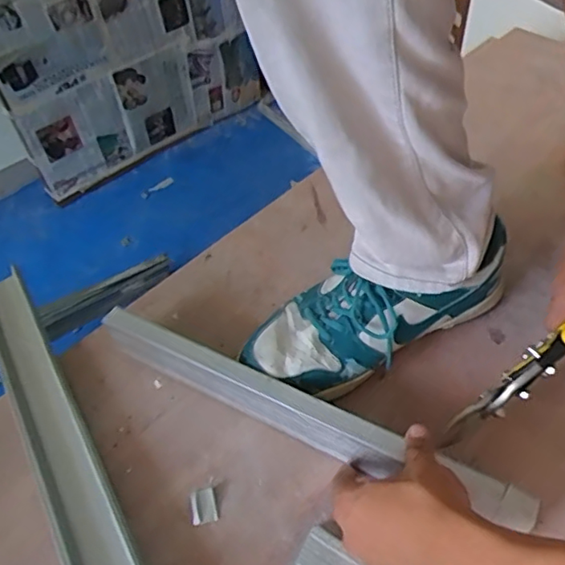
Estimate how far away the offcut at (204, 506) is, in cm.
45.5
